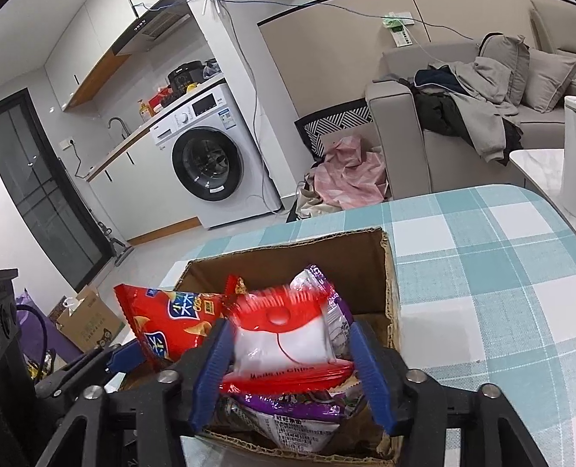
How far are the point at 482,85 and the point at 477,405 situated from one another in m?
1.517

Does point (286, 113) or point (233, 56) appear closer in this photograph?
point (233, 56)

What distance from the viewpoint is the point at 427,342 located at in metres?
0.202

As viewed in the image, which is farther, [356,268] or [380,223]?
[380,223]

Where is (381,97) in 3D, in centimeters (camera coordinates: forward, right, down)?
(98.4, 38.9, -58.8)

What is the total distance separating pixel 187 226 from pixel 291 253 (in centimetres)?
220.9

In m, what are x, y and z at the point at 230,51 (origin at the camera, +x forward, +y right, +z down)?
(1.215, -0.318, -1.027)

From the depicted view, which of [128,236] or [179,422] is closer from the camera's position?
[179,422]

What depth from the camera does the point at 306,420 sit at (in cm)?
10.3

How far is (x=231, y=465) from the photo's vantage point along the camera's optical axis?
16.5 cm

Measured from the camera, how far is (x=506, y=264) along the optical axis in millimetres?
224

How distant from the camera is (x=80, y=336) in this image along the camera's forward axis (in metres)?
1.087

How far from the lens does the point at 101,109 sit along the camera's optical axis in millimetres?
2302

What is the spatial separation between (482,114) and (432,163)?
34.8 centimetres

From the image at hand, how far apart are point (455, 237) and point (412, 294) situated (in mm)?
110

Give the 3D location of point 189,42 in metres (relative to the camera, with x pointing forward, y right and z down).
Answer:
(1.753, -0.831, -1.662)

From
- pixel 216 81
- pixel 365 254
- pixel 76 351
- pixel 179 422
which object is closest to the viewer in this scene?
pixel 179 422

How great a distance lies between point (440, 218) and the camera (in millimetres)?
337

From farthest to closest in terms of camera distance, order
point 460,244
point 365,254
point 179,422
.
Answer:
point 460,244 > point 365,254 > point 179,422

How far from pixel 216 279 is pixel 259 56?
5.707 ft

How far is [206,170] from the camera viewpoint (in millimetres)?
1779

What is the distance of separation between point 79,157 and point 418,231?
3166 mm

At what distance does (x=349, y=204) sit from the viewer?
1.313 meters
